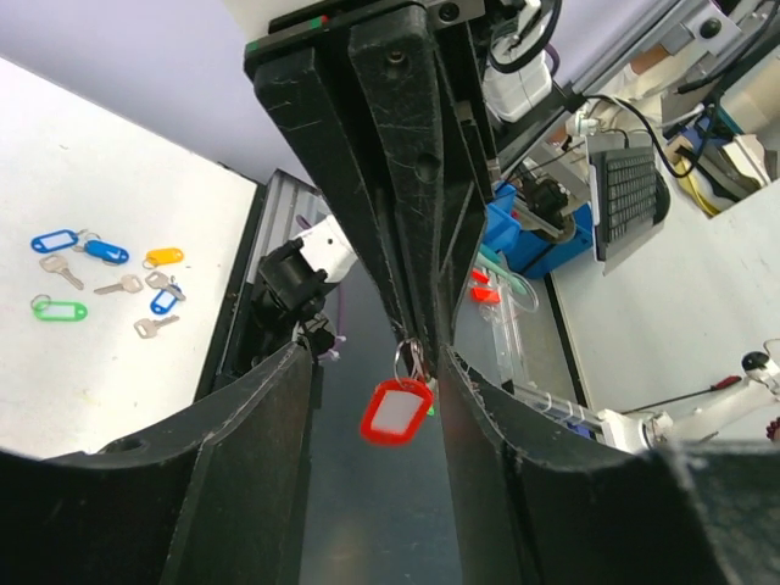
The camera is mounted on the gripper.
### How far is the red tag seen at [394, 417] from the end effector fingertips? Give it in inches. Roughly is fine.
2in

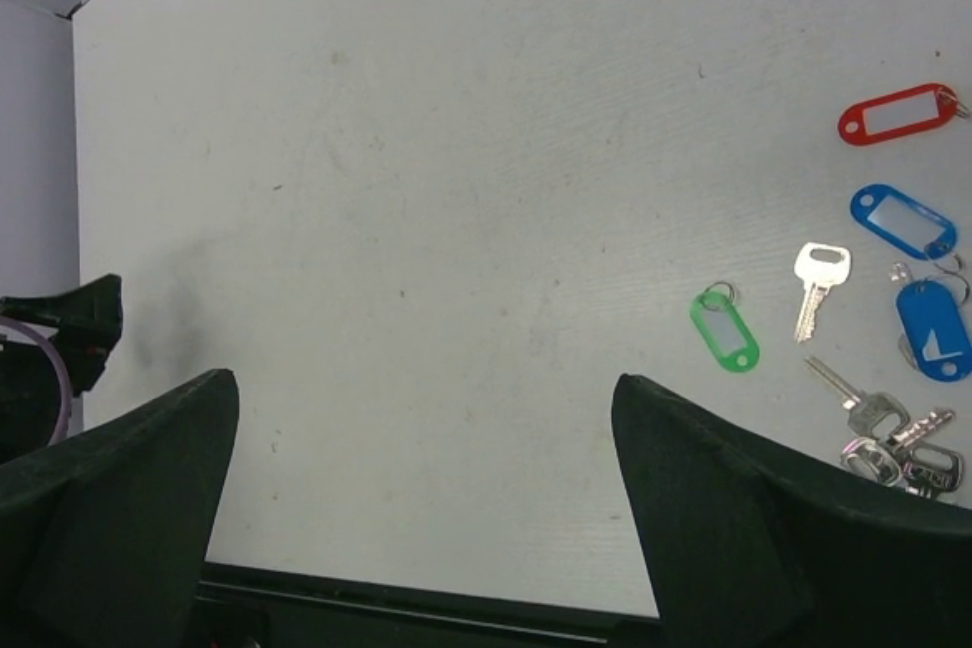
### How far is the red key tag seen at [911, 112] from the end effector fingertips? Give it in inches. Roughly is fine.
12in

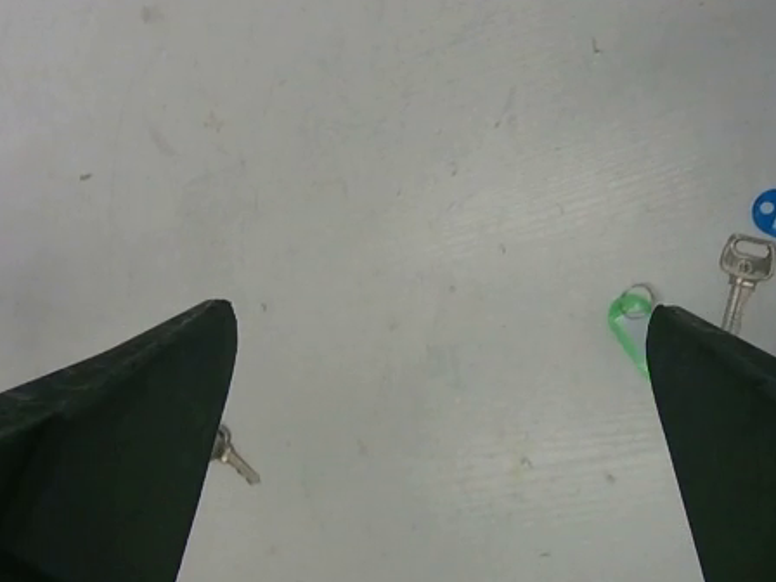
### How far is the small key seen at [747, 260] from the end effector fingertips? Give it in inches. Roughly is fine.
9in

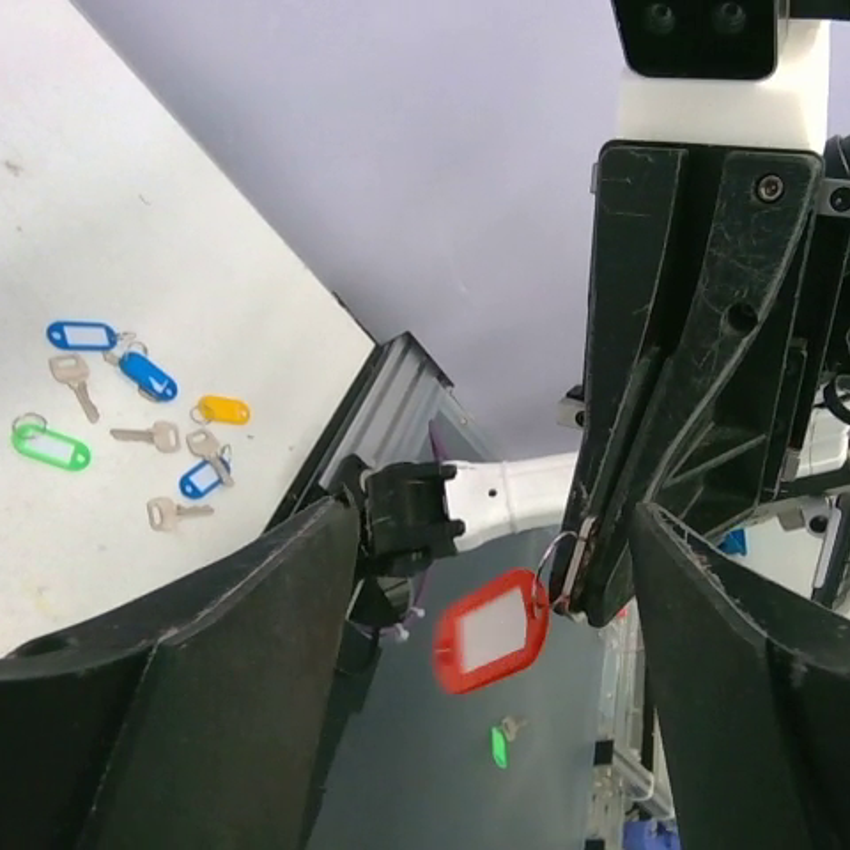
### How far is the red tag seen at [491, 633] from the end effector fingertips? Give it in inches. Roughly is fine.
1in

